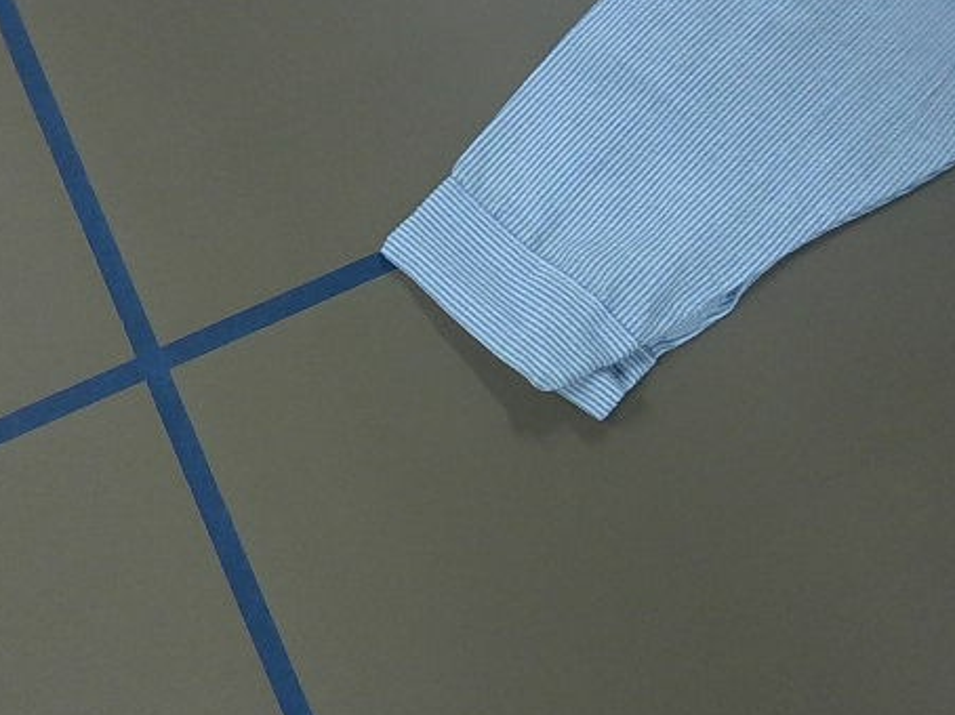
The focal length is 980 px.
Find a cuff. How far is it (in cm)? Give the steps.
Pixel: (520, 303)
Endpoints: (413, 215), (624, 392)
Apparent size = √((624 - 413)² + (392 - 215)²) = 275 px
Real size ≈ 11.2 cm
Distance = focal length · real size / apparent size = 980 · 11.2 / 275 = 39.9 cm
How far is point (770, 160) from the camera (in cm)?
41.5
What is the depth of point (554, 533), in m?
0.386
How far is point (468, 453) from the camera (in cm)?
39.1
